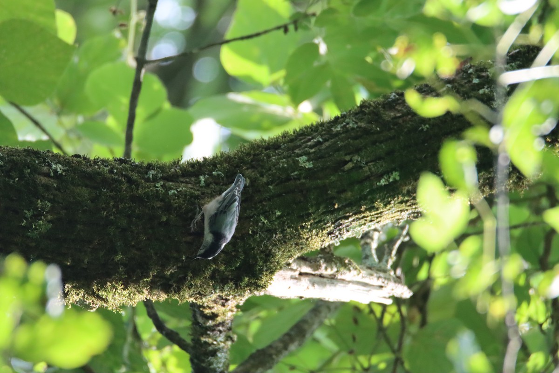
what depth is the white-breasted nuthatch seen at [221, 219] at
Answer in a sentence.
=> The camera is 0.873 meters from the white-breasted nuthatch seen at [221, 219].
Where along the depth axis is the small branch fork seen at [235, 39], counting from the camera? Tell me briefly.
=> 1.196 meters.
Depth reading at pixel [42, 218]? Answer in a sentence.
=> It's roughly 0.857 meters from the lens.
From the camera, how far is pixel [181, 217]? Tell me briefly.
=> About 0.925 meters.
